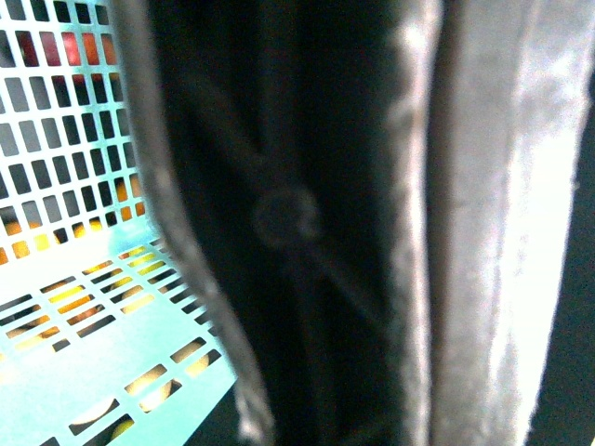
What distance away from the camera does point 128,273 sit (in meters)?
0.280

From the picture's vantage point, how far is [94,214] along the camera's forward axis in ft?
0.918

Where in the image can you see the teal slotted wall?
(85,363)
